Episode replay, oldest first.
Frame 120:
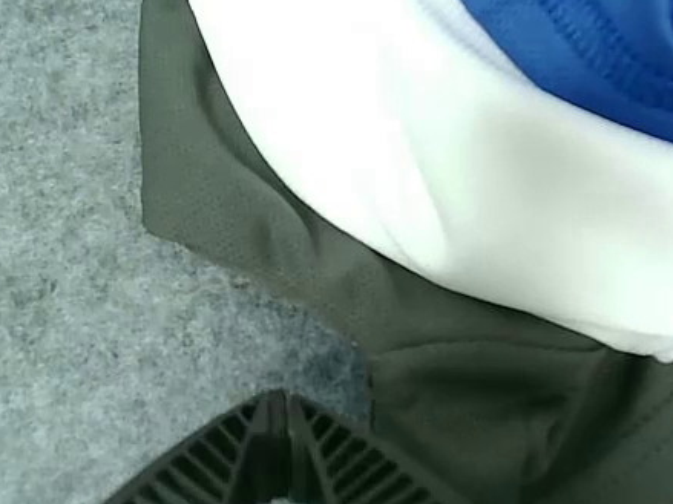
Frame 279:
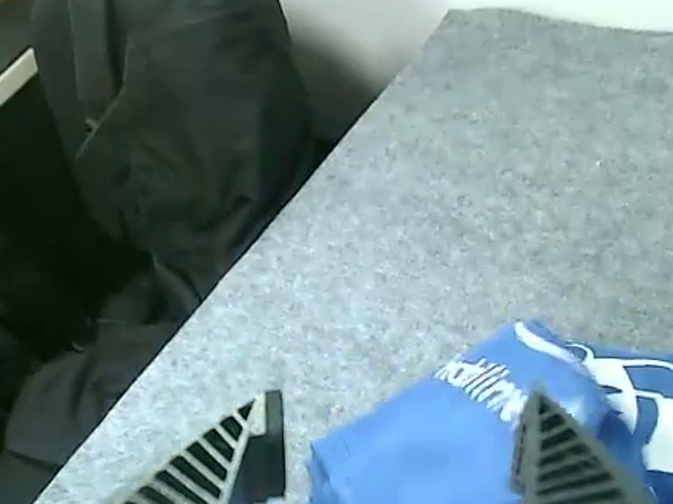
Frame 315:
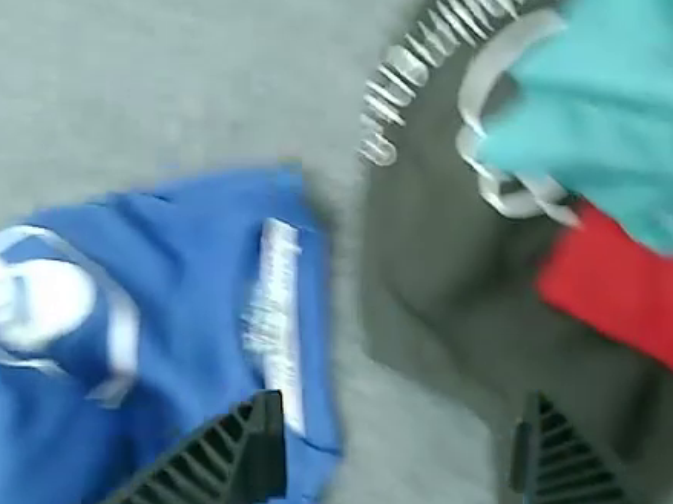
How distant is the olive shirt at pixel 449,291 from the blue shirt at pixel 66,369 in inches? 6.5
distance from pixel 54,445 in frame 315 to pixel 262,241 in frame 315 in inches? 4.8
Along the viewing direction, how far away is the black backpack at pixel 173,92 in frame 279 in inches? 21.3
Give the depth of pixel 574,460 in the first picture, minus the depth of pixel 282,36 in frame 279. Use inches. -15.6
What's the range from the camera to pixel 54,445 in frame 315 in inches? 9.4
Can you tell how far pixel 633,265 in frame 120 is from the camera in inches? 4.7
